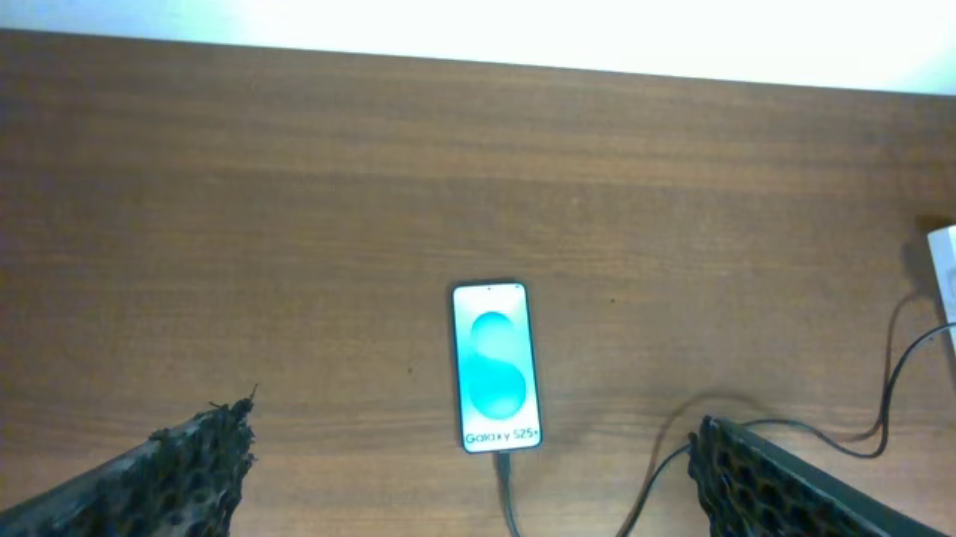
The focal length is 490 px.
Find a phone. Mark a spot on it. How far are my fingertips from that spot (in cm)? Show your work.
Where the fingertips would meet: pixel (474, 440), depth ≈ 9.5 cm
Phone: pixel (499, 412), depth ≈ 46.1 cm
Forward = object depth - fingertip depth = 46.1 - 9.5 = 36.6 cm
Right of the fingertips ≈ 2.0 cm
Down from the fingertips ≈ 10.2 cm
Straight-line distance = √(forward² + right² + down²) = √(36.6² + 2.0² + 10.2²) = 38.0 cm
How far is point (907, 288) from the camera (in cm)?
55.4
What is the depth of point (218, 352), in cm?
45.1
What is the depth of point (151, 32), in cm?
51.7
